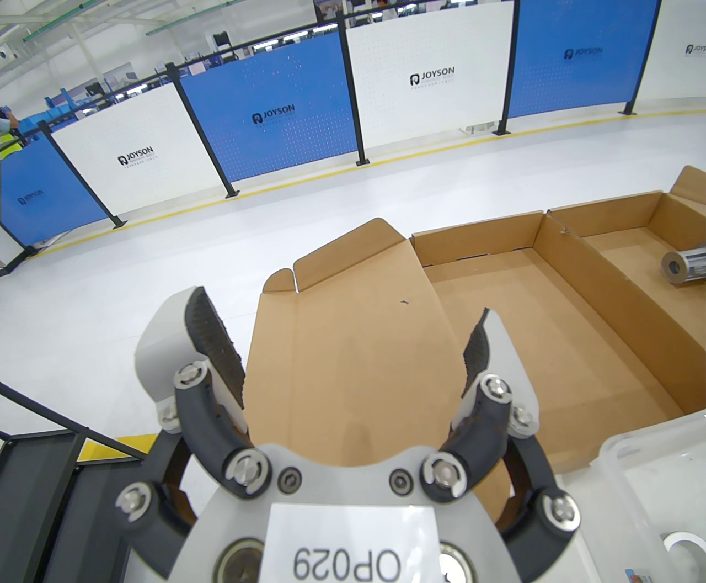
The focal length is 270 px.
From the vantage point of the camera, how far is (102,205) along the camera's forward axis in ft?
8.731

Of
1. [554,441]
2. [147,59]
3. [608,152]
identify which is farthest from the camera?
[147,59]

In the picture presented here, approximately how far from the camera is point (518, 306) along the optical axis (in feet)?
1.170

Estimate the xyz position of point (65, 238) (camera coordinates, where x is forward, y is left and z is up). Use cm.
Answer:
(282.9, 320.0, 69.0)

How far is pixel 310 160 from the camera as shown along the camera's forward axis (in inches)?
106.00

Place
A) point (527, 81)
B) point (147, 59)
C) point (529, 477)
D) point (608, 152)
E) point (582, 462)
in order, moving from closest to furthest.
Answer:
1. point (529, 477)
2. point (582, 462)
3. point (608, 152)
4. point (527, 81)
5. point (147, 59)

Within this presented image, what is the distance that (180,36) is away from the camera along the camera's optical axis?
2.750m

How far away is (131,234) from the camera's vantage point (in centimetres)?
253.6

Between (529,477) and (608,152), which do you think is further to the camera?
(608,152)

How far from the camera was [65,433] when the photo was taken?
73.9cm

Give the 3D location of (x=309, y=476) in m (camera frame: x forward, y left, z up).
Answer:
(0.061, 0.008, -0.042)

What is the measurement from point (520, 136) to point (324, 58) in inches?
76.46

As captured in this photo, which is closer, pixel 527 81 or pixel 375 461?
pixel 375 461

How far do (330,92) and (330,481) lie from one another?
2.903 metres

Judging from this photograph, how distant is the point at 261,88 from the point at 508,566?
2.960 meters

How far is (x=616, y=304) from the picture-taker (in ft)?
0.977

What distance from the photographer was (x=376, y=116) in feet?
8.019

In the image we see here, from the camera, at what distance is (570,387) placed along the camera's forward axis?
27.1cm

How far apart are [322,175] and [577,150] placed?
7.365 ft

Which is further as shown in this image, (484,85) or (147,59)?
(147,59)

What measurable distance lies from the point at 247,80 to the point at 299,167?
0.845m

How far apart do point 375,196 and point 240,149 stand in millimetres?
1496

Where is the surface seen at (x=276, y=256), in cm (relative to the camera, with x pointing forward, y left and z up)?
(181.1, 46.0, 28.5)
